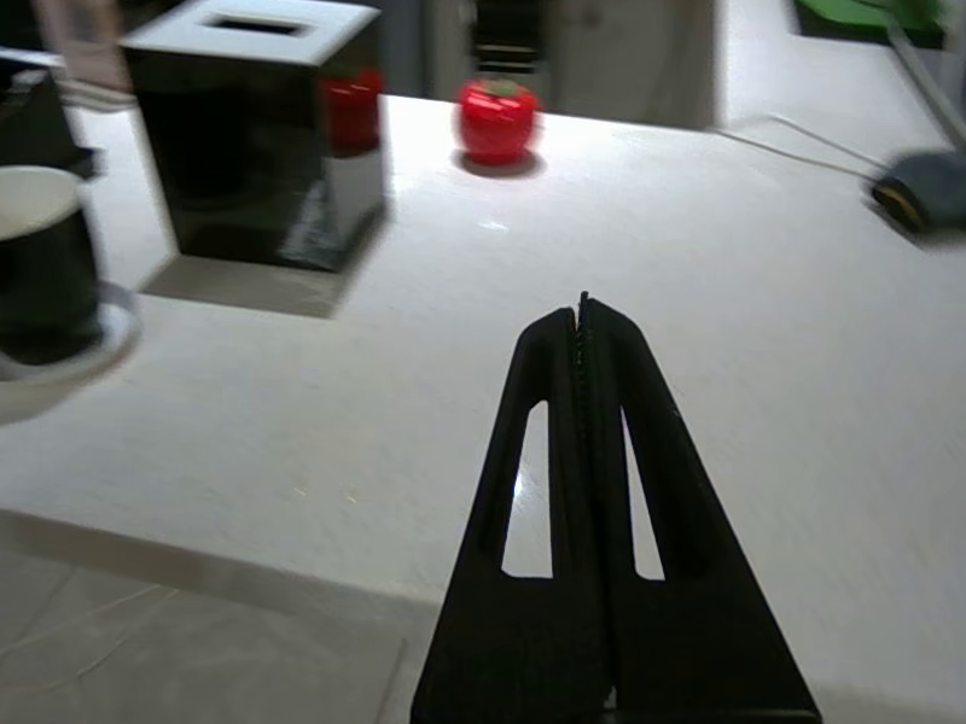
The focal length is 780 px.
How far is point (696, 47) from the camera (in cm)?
165.5
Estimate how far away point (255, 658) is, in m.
1.240
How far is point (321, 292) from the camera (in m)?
0.546
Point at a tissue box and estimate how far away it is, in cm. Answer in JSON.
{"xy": [251, 64], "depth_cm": 47.2}
